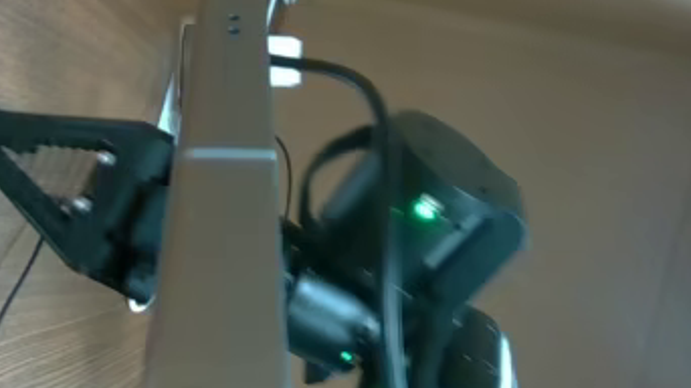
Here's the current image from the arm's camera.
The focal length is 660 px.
### What's the camera depth reading for pixel column 619, row 77? Roughly is fine.
Measured from the camera, pixel column 619, row 77 is 103 centimeters away.

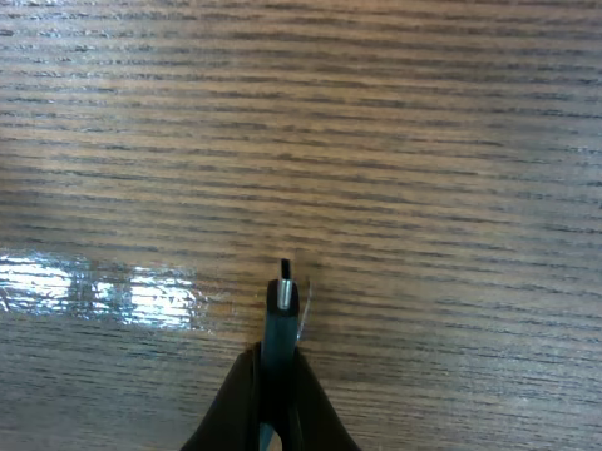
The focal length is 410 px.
### What's the camera depth reading for pixel column 354, row 293? Roughly is fine.
Measured from the camera, pixel column 354, row 293 is 9 centimeters away.

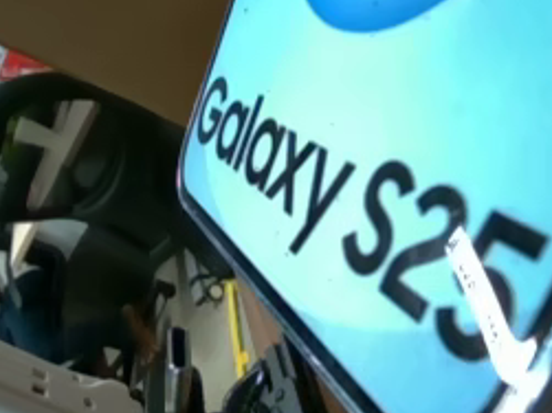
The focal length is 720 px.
### What's the camera depth reading for pixel column 31, row 139? Roughly is fine.
Measured from the camera, pixel column 31, row 139 is 234 centimeters away.

